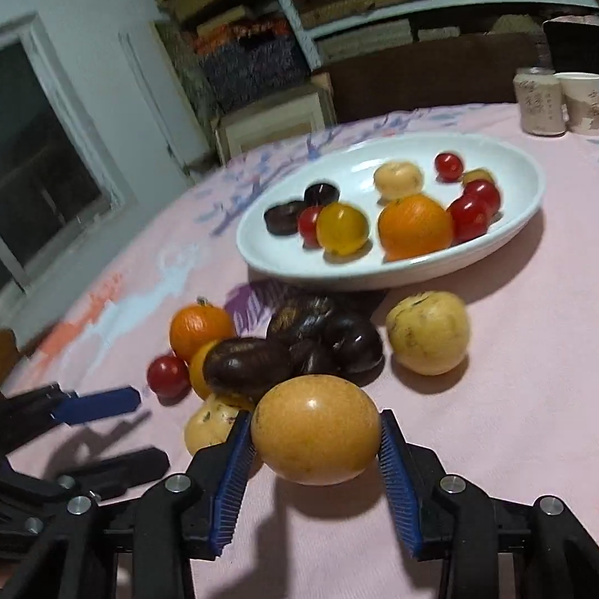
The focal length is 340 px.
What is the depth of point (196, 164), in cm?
147.6
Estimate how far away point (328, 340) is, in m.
0.171
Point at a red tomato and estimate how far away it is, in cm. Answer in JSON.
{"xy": [167, 374], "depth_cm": 20.3}
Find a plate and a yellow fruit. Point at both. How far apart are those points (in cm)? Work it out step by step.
Plate: at (325, 276), depth ~ 18.3 cm
Yellow fruit: at (427, 328), depth ~ 13.7 cm
Difference across the image ~ 5.0 cm
Depth difference = 18.3 - 13.7 = 4.6 cm
Distance = sqrt(difference across the image**2 + depth difference**2) = sqrt(5.0**2 + 4.6**2) = 6.8 cm
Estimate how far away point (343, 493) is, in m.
0.135
